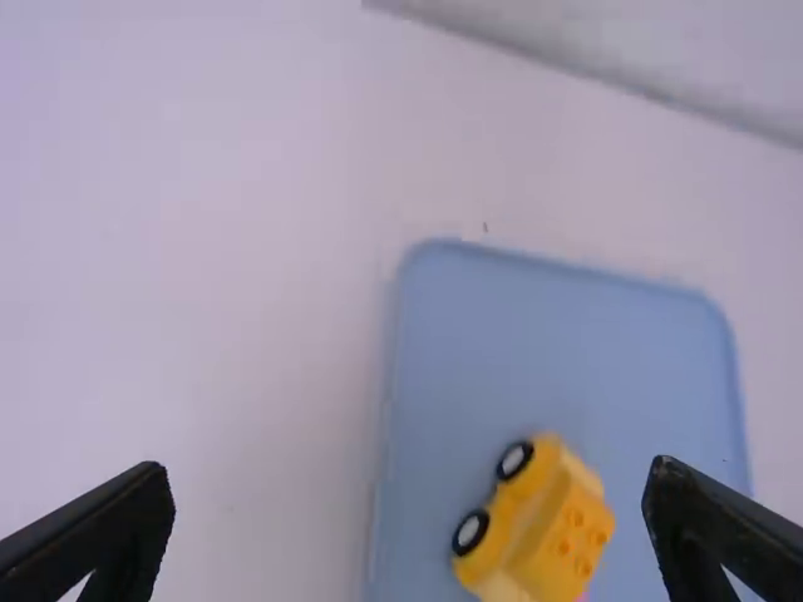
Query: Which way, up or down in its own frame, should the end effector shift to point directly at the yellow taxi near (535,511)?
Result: down
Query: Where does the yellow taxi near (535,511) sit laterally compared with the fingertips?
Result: 2.8 inches right
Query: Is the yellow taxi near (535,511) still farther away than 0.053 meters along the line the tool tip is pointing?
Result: yes
